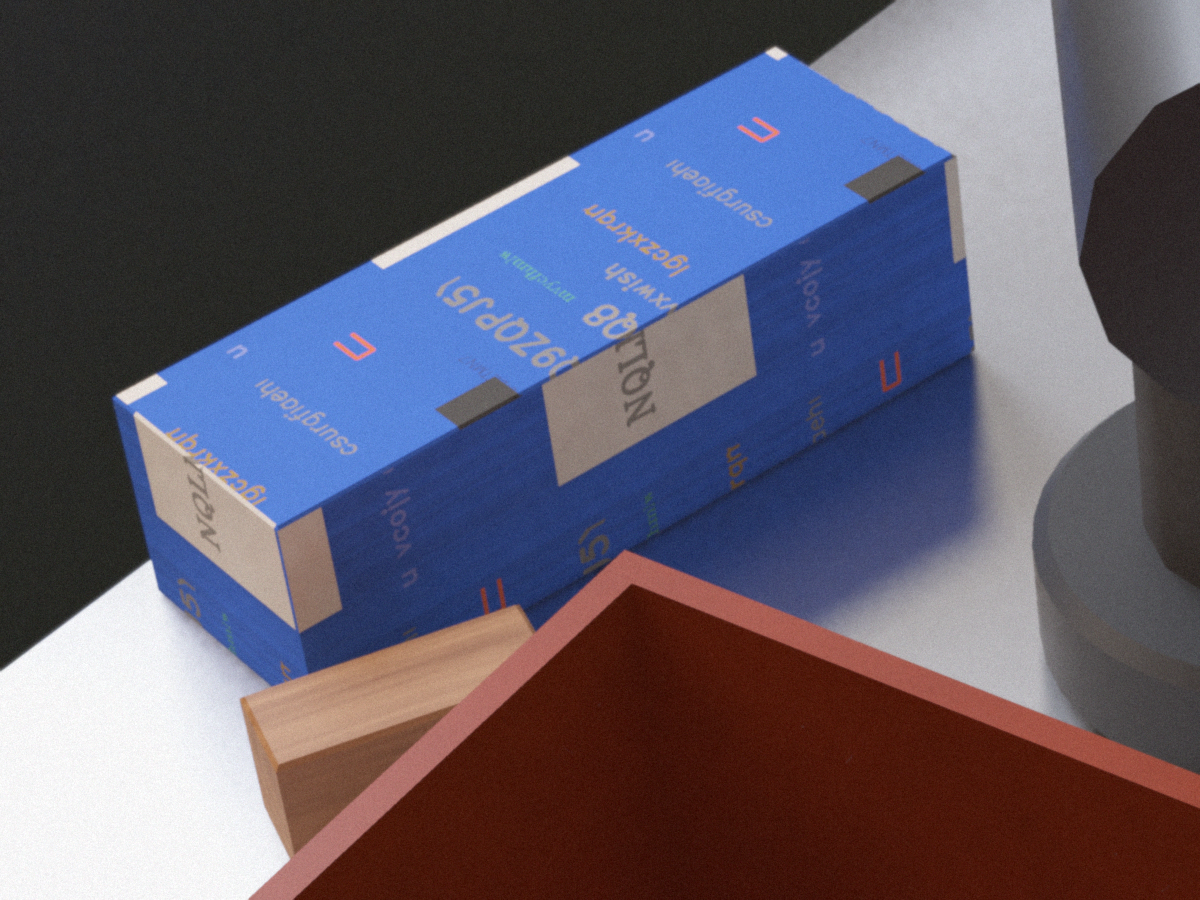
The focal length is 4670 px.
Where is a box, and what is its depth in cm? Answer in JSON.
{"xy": [551, 372], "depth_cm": 111.9}
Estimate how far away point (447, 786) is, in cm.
92.8
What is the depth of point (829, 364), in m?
1.176
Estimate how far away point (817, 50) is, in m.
1.650
